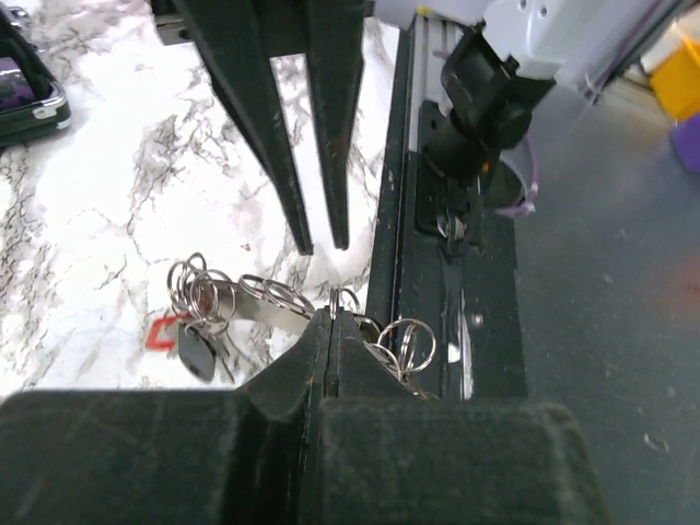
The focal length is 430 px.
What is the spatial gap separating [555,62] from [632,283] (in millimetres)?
282

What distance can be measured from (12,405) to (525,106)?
39.6 cm

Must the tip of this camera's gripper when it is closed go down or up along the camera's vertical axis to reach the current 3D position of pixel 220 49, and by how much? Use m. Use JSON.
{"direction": "up", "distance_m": 0.075}

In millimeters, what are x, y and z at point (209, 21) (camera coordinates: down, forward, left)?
(-61, 105, 36)

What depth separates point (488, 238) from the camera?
44.2cm

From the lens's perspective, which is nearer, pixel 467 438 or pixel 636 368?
pixel 467 438

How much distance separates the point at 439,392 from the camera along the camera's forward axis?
0.345 metres

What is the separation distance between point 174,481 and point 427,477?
1.8cm

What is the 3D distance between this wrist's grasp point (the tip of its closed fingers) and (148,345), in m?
0.199

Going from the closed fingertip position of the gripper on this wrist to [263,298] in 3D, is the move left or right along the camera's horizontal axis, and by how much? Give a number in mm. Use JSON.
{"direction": "left", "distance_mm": 58}

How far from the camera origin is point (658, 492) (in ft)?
1.181

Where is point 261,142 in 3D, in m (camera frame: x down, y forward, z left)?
(-0.037, 0.125, 0.027)

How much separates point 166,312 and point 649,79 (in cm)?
89.0

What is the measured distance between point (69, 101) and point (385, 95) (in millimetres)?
325

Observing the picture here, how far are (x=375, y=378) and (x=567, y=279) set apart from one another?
426 mm

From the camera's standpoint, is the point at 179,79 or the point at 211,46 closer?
the point at 211,46

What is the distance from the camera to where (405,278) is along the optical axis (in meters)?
0.390

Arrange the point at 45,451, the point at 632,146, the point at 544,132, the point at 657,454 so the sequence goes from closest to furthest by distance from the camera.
the point at 45,451, the point at 657,454, the point at 544,132, the point at 632,146

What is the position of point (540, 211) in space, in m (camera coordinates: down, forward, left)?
(-0.065, 0.492, -0.217)

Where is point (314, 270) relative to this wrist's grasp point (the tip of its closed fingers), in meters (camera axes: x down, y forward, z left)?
(-0.016, 0.213, 0.026)

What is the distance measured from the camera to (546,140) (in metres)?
0.566

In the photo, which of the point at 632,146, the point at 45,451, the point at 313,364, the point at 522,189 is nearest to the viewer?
the point at 45,451

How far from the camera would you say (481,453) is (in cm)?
3.1

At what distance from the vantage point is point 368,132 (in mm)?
468

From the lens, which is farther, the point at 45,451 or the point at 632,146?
the point at 632,146

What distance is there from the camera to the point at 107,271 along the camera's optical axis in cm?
30.7

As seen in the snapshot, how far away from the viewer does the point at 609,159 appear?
0.594 meters
